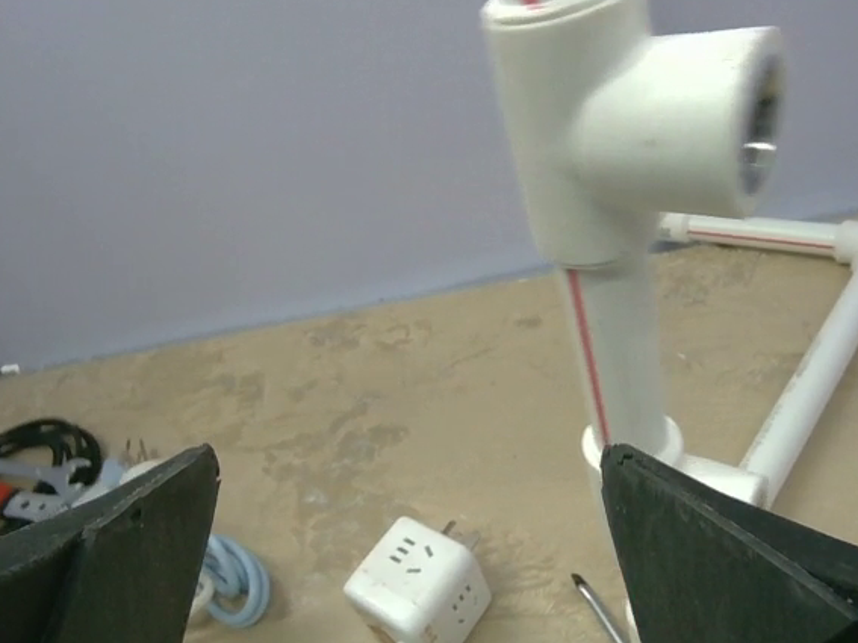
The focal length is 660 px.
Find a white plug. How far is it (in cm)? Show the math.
Position in the image: (416, 589)
Opposite edges: (373, 550), (475, 623)
Size in pixels = √((475 - 373)² + (623 - 550)²) = 125 px
Real size ≈ 7.0 cm
Depth = focal length × real size / size in pixels = 660 × 7.0 / 125 = 37.0 cm
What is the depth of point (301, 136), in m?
0.612
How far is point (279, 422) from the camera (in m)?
0.583
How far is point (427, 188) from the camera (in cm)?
63.2
